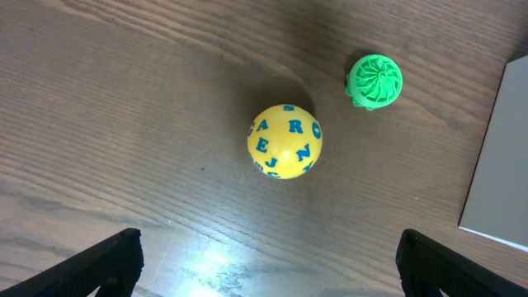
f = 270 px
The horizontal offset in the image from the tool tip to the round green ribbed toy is 10.4 cm to the right.
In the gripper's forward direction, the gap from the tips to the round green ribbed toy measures 18.8 cm.
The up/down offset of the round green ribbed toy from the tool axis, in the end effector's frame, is 2.0 cm up.
